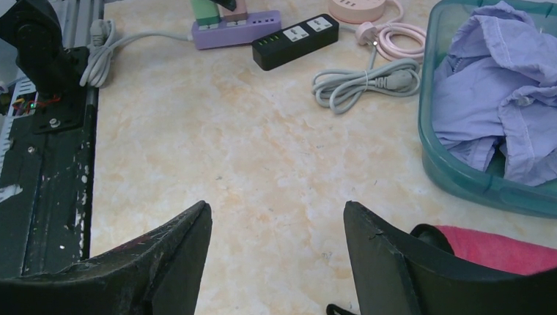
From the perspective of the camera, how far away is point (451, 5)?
1.583ft

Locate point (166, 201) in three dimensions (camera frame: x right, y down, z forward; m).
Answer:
(-0.143, 0.056, 0.409)

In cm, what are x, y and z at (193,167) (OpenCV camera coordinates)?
(-11.6, 1.4, 43.6)

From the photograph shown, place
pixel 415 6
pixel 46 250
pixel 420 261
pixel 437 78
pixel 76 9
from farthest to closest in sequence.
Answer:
pixel 76 9
pixel 415 6
pixel 437 78
pixel 46 250
pixel 420 261

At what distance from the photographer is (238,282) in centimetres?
34.6

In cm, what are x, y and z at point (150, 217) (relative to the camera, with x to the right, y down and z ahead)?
(-15.9, 7.5, 39.8)

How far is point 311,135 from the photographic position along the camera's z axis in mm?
458

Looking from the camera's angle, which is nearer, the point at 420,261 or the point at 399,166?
the point at 420,261

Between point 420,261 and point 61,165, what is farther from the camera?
point 61,165

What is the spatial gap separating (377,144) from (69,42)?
1.958ft

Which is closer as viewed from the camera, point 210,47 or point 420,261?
point 420,261

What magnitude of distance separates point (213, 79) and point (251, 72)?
6.3cm

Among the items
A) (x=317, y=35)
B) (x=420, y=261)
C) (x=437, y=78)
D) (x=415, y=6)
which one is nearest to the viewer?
(x=420, y=261)

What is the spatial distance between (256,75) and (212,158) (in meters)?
0.18

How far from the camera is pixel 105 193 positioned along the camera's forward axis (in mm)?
421

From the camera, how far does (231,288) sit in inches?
13.49

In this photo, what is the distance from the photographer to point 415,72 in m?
0.48

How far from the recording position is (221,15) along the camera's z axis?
0.56 meters

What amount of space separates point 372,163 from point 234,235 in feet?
0.67

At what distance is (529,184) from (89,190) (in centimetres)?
56.2

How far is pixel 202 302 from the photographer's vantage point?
337mm

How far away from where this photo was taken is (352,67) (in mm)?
537

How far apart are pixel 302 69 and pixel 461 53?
241 millimetres
